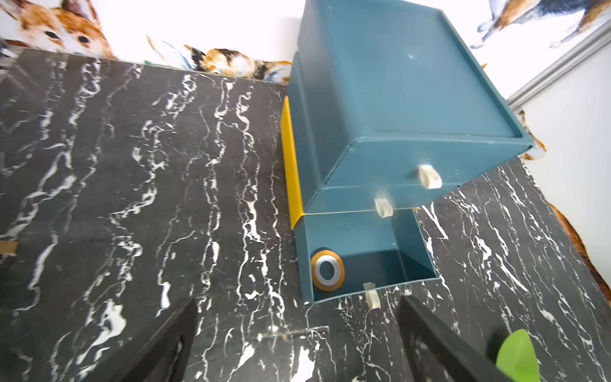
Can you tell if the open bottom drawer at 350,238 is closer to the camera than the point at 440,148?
no

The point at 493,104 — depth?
Roughly 20.9 cm.

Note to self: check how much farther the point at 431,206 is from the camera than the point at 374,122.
It's 27.0 cm farther away.

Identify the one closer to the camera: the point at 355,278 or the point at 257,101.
The point at 355,278 sits closer.

